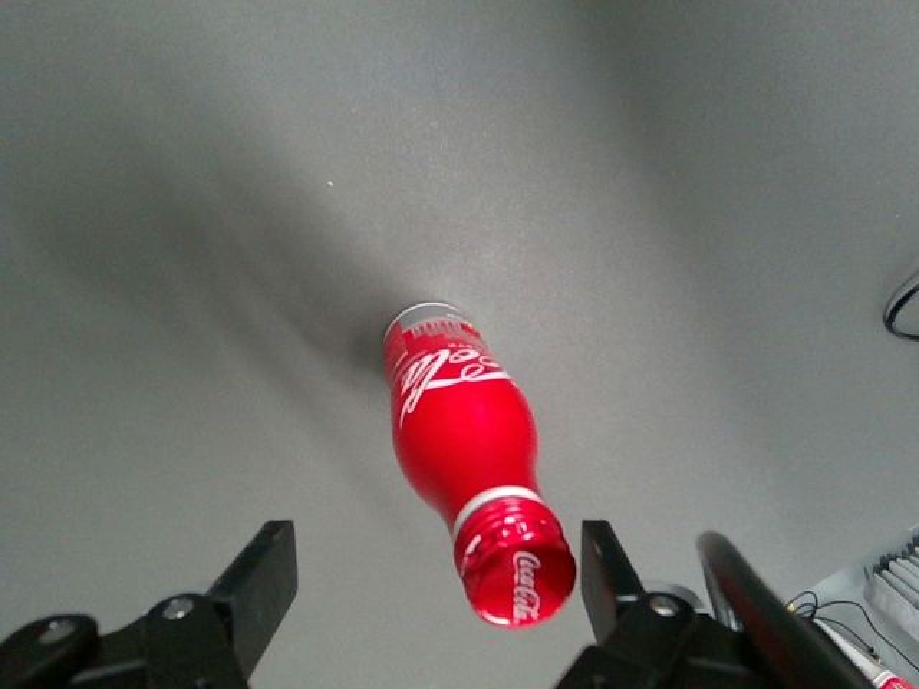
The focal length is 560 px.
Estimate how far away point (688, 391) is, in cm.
34.0
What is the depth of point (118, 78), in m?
0.225
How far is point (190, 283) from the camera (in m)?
0.255
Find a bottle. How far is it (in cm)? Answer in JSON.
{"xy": [464, 427], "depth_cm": 16.9}
